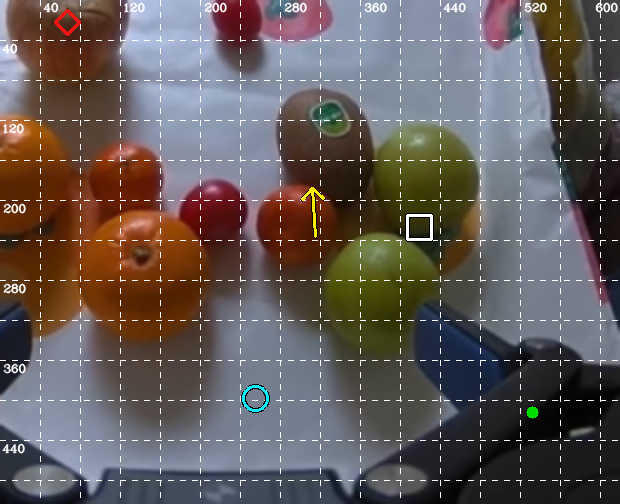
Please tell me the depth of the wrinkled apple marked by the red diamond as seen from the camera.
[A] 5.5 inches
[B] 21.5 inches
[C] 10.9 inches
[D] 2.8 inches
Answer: C
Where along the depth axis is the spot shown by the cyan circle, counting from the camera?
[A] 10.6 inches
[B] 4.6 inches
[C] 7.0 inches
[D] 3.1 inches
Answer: A
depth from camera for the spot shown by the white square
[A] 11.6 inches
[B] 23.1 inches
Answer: A
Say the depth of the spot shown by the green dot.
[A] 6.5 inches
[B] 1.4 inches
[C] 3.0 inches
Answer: C
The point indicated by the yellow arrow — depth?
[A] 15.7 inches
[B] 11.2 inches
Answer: B
